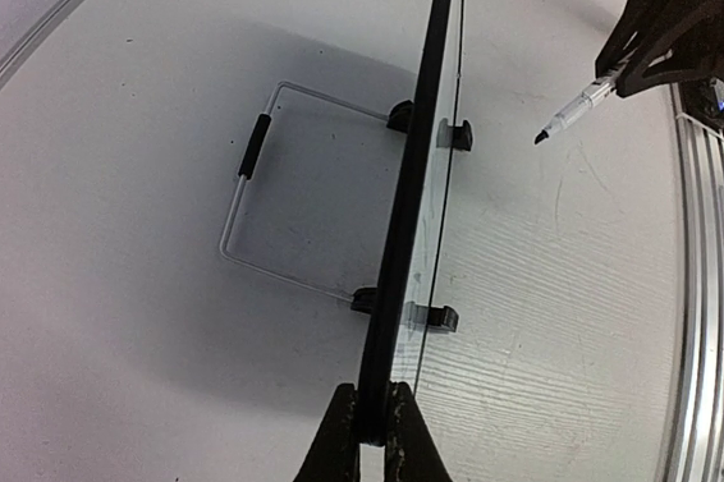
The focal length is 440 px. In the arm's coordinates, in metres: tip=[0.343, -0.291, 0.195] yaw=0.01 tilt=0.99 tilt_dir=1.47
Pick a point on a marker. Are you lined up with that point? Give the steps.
Marker: at (601, 87)
Where the gripper would land if lowered straight down: (378, 396)
Offset right in the image ≈ 0.114 m
Offset up in the image ≈ 0.132 m
Image right, in the arm's axes = (cos(yaw), sin(yaw)) = (cos(0.01), sin(0.01)) = (1.000, 0.010)
Image up, in the arm's axes = (-sin(yaw), cos(yaw)) = (-0.010, 1.000)
Move = offset right × image right + offset up × image up = 0.114 × (1.000, 0.010) + 0.132 × (-0.010, 1.000) = (0.113, 0.133) m
Target = tip + move = (0.343, -0.291) + (0.113, 0.133) = (0.456, -0.158) m
Distance to move = √(0.113² + 0.133²) = 0.175 m
Lined up (within 0.02 m)? 0.175 ≥ 0.02, so no
